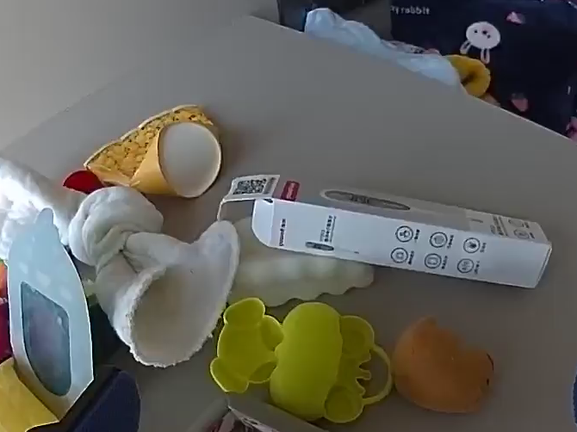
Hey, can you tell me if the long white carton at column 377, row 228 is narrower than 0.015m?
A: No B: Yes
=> A
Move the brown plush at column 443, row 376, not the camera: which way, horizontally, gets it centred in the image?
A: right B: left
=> B
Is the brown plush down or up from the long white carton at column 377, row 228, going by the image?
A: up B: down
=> B
